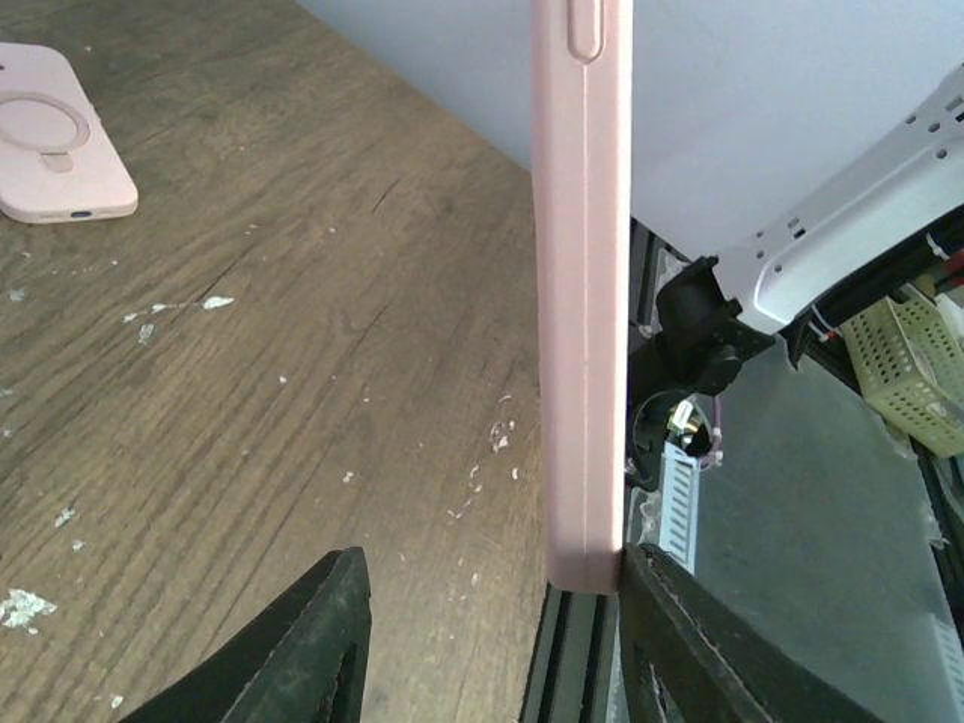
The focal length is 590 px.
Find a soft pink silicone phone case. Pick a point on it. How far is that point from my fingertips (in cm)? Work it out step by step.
Where the fingertips would meet: at (491, 581), depth: about 9.5 cm
Soft pink silicone phone case: at (580, 36), depth: about 7.2 cm
Ahead = object depth - fingertip depth = 7.2 - 9.5 = -2.3 cm
Right of the fingertips: about 1.1 cm
Down from the fingertips: about -7.5 cm
Distance = sqrt(ahead^2 + right^2 + down^2) = sqrt((-2.3)^2 + 1.1^2 + (-7.5)^2) = 7.9 cm
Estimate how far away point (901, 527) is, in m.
0.70
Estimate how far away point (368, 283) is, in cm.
47.5
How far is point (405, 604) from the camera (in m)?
0.35
